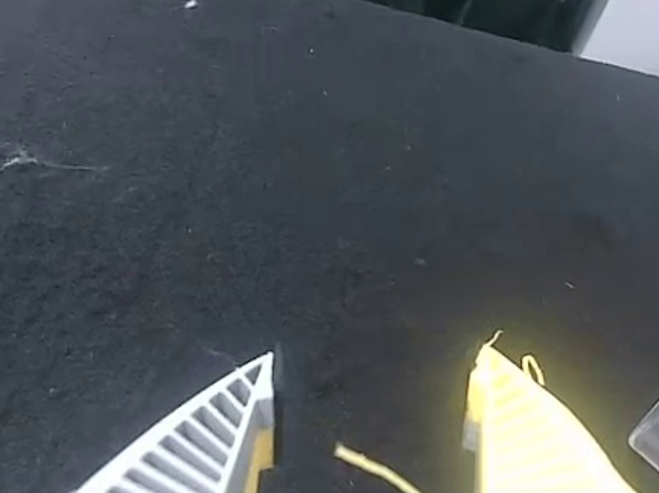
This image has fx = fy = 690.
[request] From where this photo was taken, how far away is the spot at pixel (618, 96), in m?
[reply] Somewhere near 0.409 m.
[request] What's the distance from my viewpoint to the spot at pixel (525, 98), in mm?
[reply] The depth is 388 mm.
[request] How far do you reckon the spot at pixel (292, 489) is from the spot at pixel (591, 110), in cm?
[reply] approx 28.6 cm
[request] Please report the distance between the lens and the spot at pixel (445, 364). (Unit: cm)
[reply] Roughly 25.0 cm.
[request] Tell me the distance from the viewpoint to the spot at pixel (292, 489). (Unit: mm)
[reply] Around 208 mm.
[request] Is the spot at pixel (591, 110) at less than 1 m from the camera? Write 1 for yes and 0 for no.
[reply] 1
